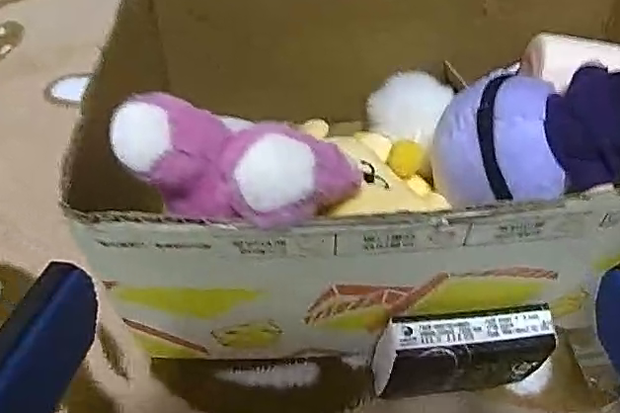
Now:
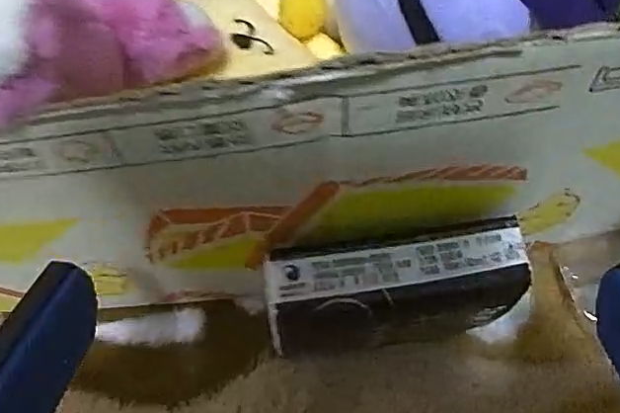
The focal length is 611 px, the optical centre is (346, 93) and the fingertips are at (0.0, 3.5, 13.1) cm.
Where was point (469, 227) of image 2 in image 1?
[518, 309]
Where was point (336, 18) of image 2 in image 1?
[431, 166]
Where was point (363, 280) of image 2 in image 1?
[452, 338]
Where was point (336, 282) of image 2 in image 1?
[435, 338]
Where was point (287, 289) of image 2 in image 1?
[404, 340]
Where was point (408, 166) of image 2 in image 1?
[491, 266]
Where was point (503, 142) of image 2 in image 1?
[547, 255]
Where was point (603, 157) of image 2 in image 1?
[605, 266]
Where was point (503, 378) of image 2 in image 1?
out of view
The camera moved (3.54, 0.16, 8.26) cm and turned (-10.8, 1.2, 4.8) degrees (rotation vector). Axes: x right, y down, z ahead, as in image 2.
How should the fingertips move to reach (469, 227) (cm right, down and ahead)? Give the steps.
Match in image 1: (518, 309)
Lens distortion: too large to triangulate
Depth ≈ 14.7 cm
Right of the camera = (x - centre x) * depth / focal length = (469 - 346) * 14.7 / 611 = 3.0 cm
Down from the camera = (y - centre y) * depth / focal length = (227 - 93) * 14.7 / 611 = 3.2 cm
From the fingertips = (right, down, depth) - fingertips = (3.0, 3.2, 14.7) - (0.0, 3.5, 13.1) = (3.0, -0.3, 1.6) cm
Between the fingers? no
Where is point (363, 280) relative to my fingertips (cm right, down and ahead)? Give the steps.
Match in image 1: (452, 338)
Lens distortion: too large to triangulate
Depth ≈ 13.8 cm
Right of the camera ≈ 0.4 cm
Down from the camera ≈ 4.4 cm
From the fingertips = (right, down, depth) - fingertips = (0.4, 4.4, 13.8) - (0.0, 3.5, 13.1) = (0.4, 0.9, 0.7) cm
Between the fingers? maybe
